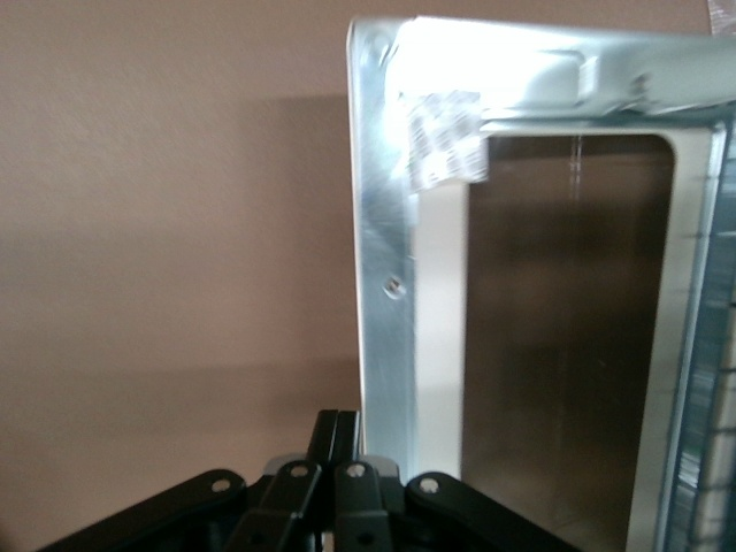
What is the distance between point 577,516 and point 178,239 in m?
0.276

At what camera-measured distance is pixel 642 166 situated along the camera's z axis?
0.717 feet

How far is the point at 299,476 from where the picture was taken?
0.345 feet

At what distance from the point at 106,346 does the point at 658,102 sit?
0.282 meters

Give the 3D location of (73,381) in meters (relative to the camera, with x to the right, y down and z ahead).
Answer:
(-0.161, 0.056, 0.235)

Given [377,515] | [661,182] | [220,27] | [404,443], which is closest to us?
[377,515]

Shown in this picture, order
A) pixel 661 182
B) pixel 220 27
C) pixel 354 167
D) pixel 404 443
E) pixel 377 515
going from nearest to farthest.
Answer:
pixel 377 515 → pixel 354 167 → pixel 404 443 → pixel 220 27 → pixel 661 182

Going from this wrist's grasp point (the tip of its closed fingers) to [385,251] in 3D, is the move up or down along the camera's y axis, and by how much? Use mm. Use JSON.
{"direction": "up", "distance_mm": 62}

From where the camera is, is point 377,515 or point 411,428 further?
point 411,428

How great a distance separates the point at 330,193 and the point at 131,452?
0.183 metres

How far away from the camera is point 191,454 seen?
248mm

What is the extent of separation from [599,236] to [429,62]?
13.7cm

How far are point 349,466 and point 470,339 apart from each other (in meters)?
0.140

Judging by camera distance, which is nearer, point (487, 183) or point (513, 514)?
point (513, 514)

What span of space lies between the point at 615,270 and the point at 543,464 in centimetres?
11.8

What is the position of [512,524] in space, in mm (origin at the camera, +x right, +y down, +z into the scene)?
(28, 50, 88)

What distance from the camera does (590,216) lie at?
22.4 cm

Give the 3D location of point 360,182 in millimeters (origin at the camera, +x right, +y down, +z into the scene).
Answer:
(-4, -31, 148)

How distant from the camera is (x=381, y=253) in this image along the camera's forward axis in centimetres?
15.5

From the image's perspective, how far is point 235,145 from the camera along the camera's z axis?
21.1 centimetres

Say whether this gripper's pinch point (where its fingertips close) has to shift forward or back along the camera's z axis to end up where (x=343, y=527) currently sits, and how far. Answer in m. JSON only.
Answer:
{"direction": "back", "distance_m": 0.075}

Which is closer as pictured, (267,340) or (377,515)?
(377,515)

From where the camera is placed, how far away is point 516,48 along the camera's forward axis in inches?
5.98

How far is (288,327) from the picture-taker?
0.233 metres

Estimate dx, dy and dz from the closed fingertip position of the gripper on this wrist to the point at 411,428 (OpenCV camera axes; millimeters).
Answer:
(24, 6, 18)

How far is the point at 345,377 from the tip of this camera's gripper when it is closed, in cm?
8.5

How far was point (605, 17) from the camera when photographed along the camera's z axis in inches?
8.04
